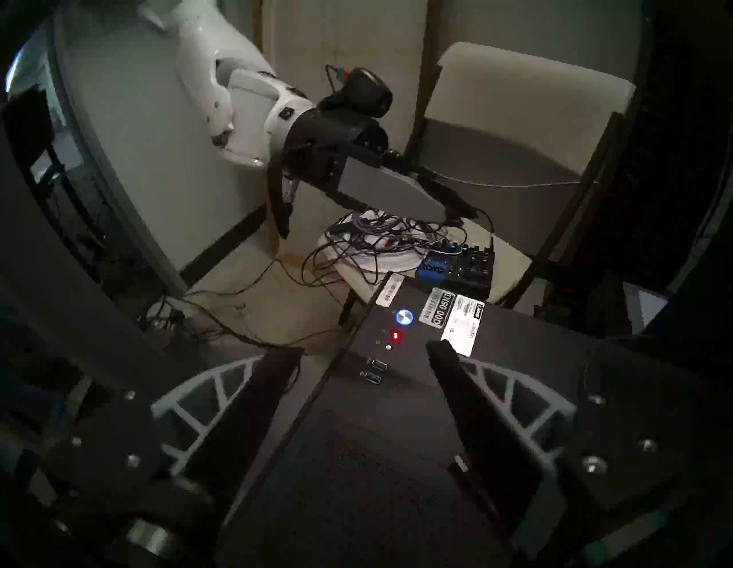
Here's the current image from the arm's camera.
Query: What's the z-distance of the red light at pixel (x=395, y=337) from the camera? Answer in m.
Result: ~0.275 m
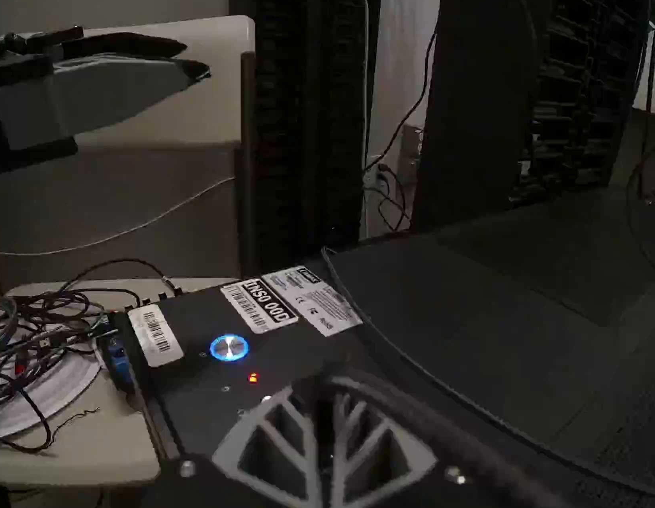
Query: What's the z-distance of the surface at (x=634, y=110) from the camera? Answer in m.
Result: ~1.018 m
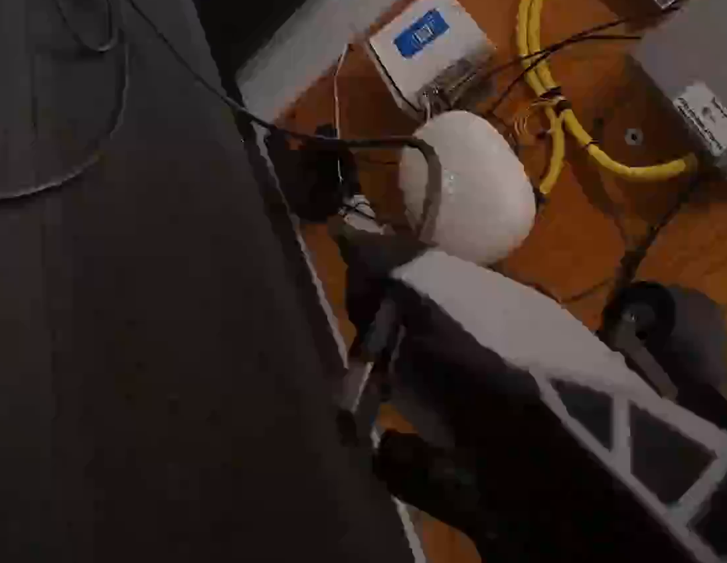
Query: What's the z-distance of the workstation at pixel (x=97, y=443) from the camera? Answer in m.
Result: ~0.215 m
